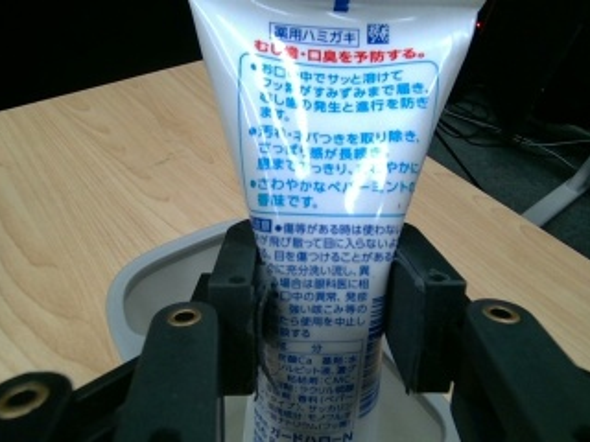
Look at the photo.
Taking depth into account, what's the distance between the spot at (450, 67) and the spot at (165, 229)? 27.2 cm
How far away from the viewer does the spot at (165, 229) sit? 31.0 cm
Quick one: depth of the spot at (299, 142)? 7.4 cm
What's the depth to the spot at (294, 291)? 8.1 cm
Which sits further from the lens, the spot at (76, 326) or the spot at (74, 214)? The spot at (74, 214)
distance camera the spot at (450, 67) 7.2 cm
